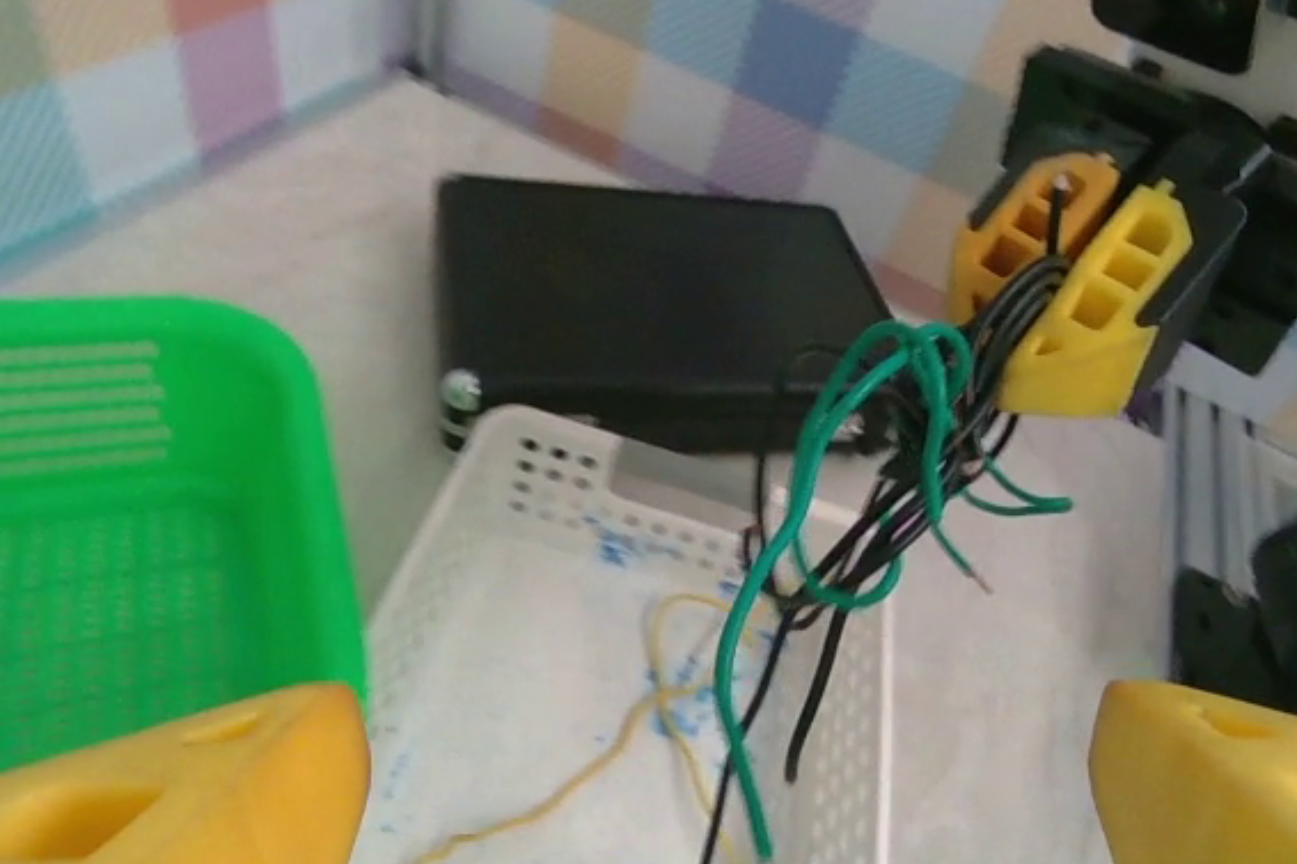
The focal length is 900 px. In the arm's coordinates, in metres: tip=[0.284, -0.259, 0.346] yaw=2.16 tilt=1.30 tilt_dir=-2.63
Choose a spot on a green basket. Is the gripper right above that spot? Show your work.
Green basket: at (175, 562)
Spot straight below the gripper: below the picture
Offset right in the picture ≈ -0.190 m
Offset up in the picture ≈ 0.218 m
Picture right, in the arm's axes = (cos(yaw), sin(yaw)) = (cos(2.16), sin(2.16)) = (-0.556, 0.831)
Picture up, in the arm's axes = (-sin(yaw), cos(yaw)) = (-0.831, -0.556)
Move = offset right * picture right + offset up * picture up = -0.190 * (-0.556, 0.831) + 0.218 * (-0.831, -0.556) = (-0.076, -0.279) m
New position = tip + move = (0.284, -0.259) + (-0.076, -0.279) = (0.208, -0.538) m
Length of the move = sqrt((-0.076)^2 + (-0.279)^2) = 0.289 m
Lined up (within 0.02 m)? 0.289 >= 0.02, so no
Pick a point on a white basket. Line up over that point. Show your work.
White basket: at (532, 576)
Spot straight below the gripper: below the picture
Offset right in the picture ≈ -0.024 m
Offset up in the picture ≈ 0.242 m
Picture right, in the arm's axes = (cos(yaw), sin(yaw)) = (cos(2.16), sin(2.16)) = (-0.556, 0.831)
Picture up, in the arm's axes = (-sin(yaw), cos(yaw)) = (-0.831, -0.556)
Move = offset right * picture right + offset up * picture up = -0.024 * (-0.556, 0.831) + 0.242 * (-0.831, -0.556) = (-0.188, -0.154) m
New position = tip + move = (0.284, -0.259) + (-0.188, -0.154) = (0.096, -0.413) m
Length of the move = sqrt((-0.188)^2 + (-0.154)^2) = 0.243 m
Already lined up (within 0.02 m)? 0.243 >= 0.02, so no
